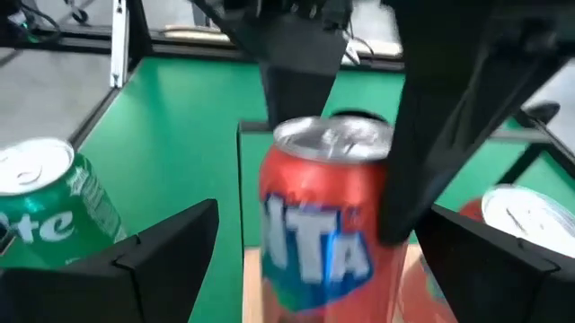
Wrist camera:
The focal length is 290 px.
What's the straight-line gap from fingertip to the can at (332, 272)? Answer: 21 mm
